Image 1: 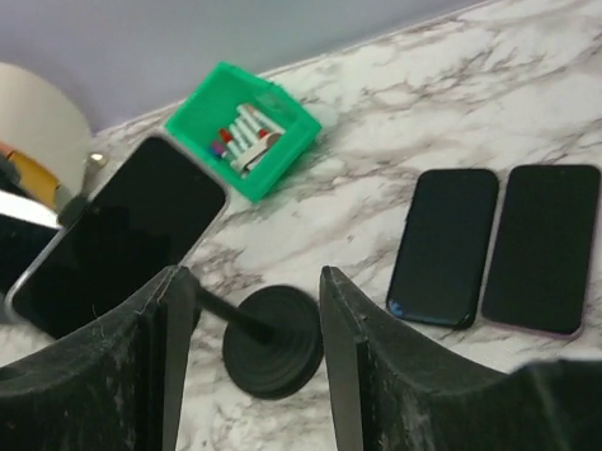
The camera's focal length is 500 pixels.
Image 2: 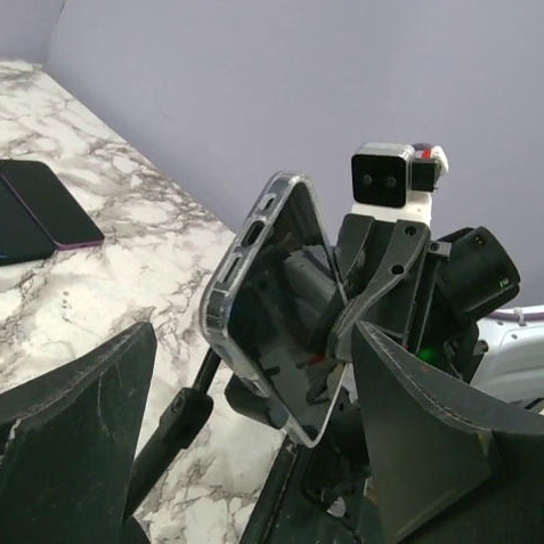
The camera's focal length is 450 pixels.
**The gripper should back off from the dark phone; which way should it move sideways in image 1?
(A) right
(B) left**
(A)

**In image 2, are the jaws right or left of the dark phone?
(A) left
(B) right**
(B)

